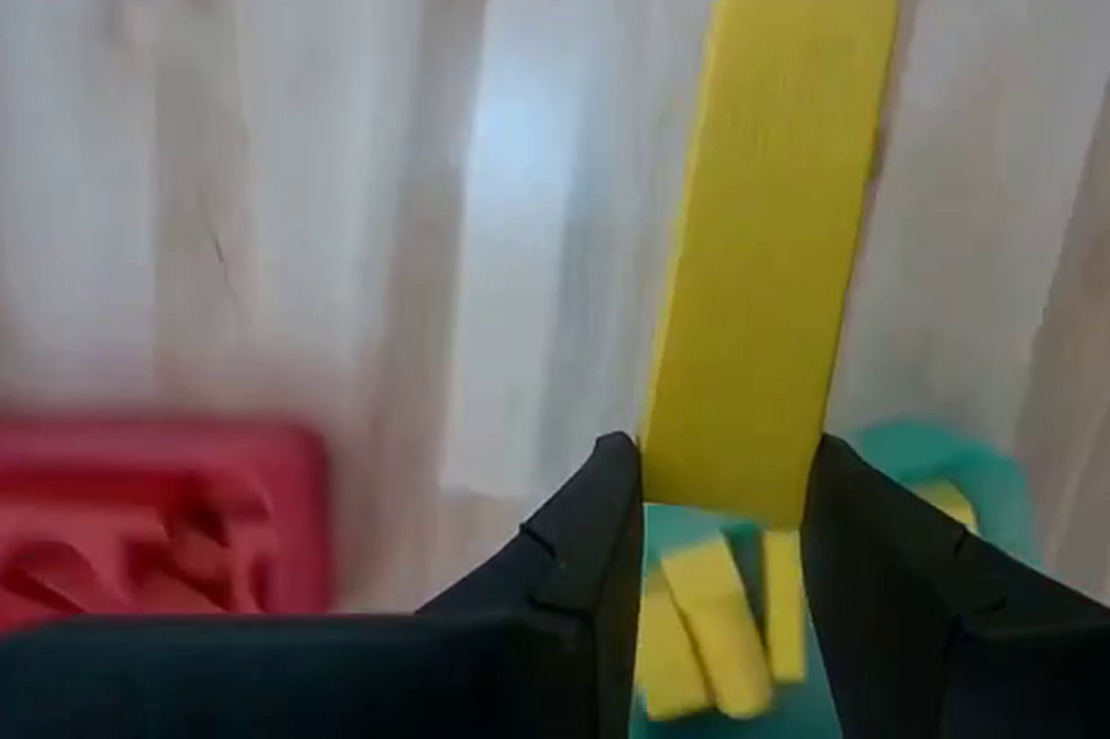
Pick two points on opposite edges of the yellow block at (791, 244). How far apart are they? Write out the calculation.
Actual size ~ 2.4 cm
Opposite edges: (679, 224), (852, 255)
Size in pixels = sqrt((852 - 679)**2 + (255 - 224)**2) = 176 px
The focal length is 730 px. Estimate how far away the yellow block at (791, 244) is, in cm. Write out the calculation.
Depth = focal length * actual size / size in pixels = 730 * 2.4 / 176 = 10.0 cm
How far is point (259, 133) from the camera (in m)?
0.298
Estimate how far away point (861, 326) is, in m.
0.333
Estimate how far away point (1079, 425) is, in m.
0.350
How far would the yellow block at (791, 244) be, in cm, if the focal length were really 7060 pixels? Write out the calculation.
Depth = focal length * actual size / size in pixels = 7060 * 2.4 / 176 = 96.3 cm
